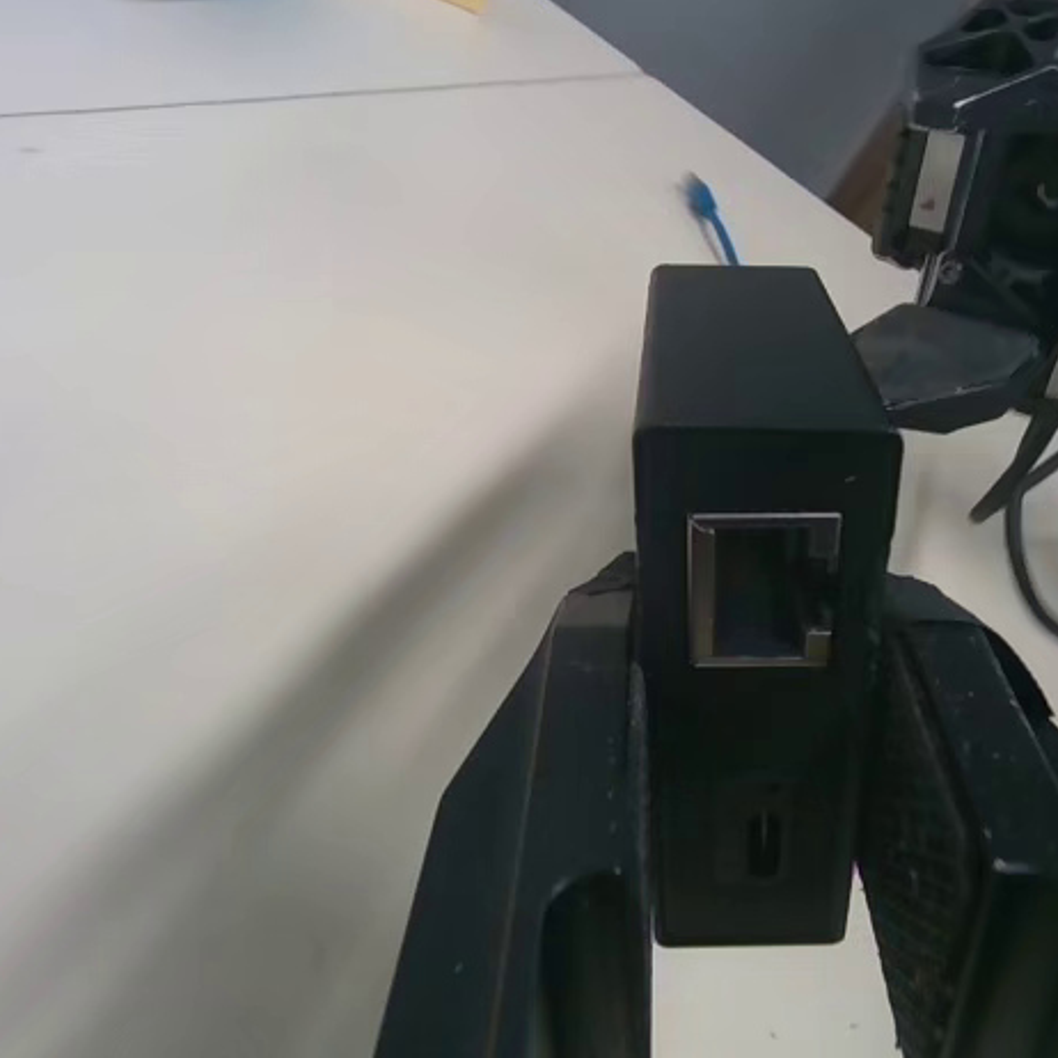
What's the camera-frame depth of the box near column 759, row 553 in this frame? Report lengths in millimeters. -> 71 mm
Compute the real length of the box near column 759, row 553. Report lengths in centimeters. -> 7.4 cm
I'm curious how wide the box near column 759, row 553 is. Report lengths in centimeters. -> 1.9 cm
